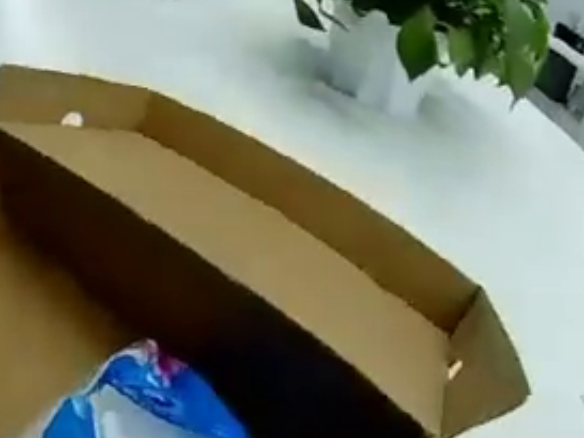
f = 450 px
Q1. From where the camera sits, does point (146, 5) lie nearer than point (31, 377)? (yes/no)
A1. no

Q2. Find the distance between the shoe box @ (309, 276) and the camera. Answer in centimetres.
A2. 22.6 centimetres

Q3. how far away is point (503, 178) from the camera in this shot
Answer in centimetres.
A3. 52.8 centimetres

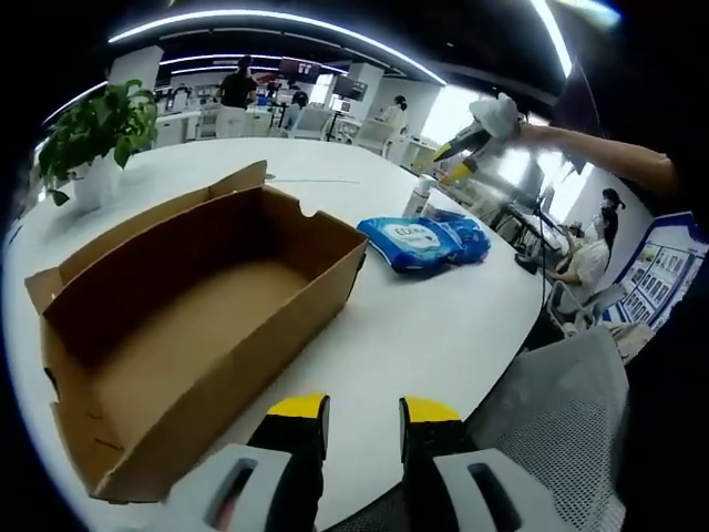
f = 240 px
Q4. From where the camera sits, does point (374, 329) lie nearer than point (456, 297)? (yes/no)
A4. yes

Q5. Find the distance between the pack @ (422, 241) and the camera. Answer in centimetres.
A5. 36.6 centimetres

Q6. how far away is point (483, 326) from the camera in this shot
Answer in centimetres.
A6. 32.0 centimetres

